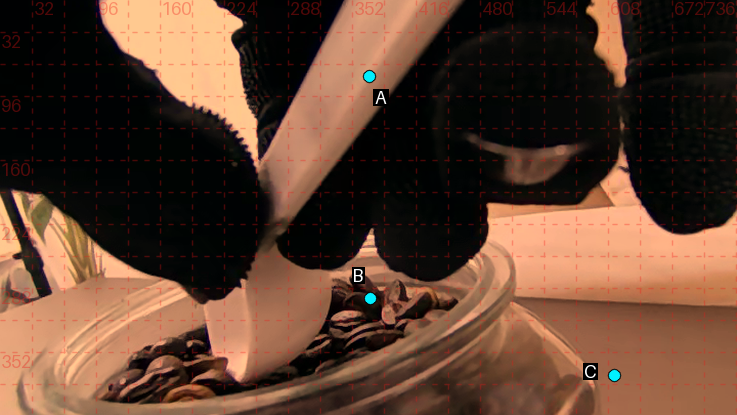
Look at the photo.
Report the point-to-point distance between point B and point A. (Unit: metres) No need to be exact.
About 0.08 metres
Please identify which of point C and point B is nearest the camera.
Point B
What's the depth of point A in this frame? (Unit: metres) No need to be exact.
About 0.07 metres
